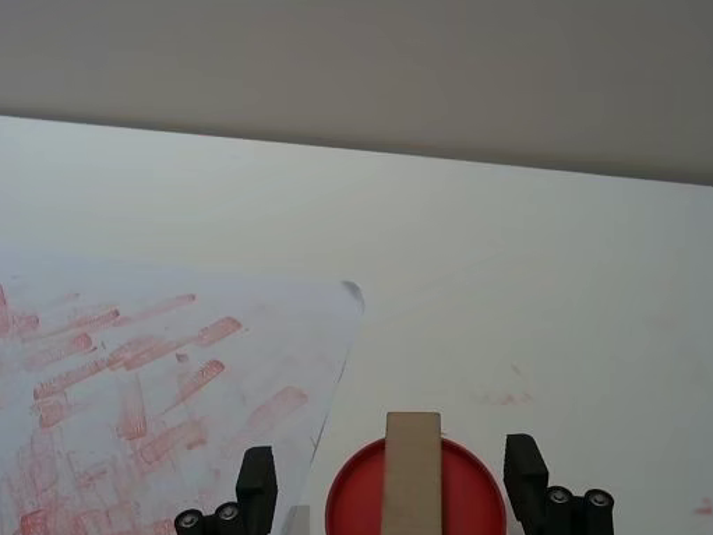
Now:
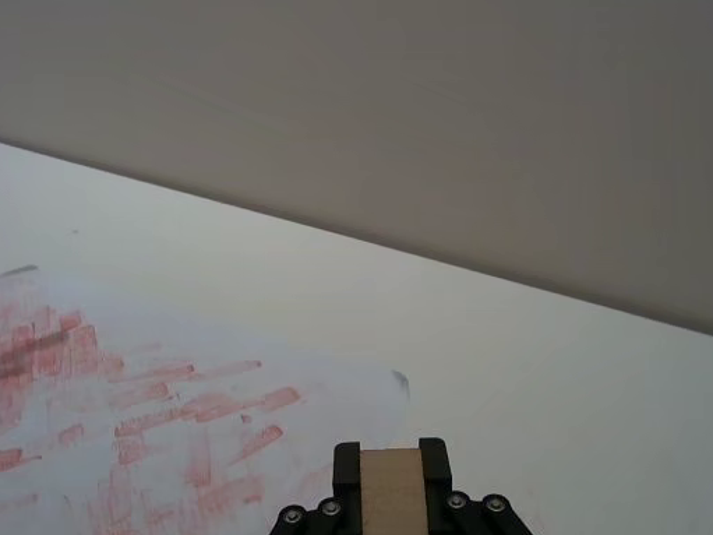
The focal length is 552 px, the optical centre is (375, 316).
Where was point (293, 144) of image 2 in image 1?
[201, 49]
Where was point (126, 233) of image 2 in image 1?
[30, 181]
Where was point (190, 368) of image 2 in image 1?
[115, 313]
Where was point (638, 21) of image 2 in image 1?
out of view
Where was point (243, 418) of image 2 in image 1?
[179, 358]
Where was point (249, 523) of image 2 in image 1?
[193, 469]
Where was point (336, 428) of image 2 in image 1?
[283, 355]
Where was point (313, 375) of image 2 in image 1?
[253, 300]
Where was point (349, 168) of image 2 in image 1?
[268, 67]
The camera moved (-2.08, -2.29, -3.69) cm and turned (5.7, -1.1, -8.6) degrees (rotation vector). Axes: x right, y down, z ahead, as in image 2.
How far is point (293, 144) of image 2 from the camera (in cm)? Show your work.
In image 1: (201, 49)
Lens distortion: small
Corrected for the turn = (201, 49) rotated by (-5.7, 1.1, 8.6) degrees = (256, 94)
Parallax in y = 94 − 144 = -50 px
Pixels from centre = 94 − 316 = -222 px
Depth = (focal length × move down − pixels from centre × move ahead) ÷ parallax = (552 × (-2.29) − (-222) × (-3.69)) ÷ (-50) = (-1264.08 − 819.18) ÷ (-50) = -2083.26 ÷ (-50) = 41.7 cm
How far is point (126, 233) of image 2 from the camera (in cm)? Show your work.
In image 1: (30, 181)
Lens distortion: small
Corrected for the turn = (30, 181) rotated by (-5.7, 1.1, 8.6) degrees = (71, 192)
Parallax in x = 71 − 126 = -55 px
Pixels from centre = 71 − 375 = -304 px
Depth = (focal length × move right − pixels from centre × move ahead) ÷ parallax = (552 × (-2.08) − (-304) × (-3.69)) ÷ (-55) = (-1148.16 − 1121.76) ÷ (-55) = -2269.92 ÷ (-55) = 41.3 cm
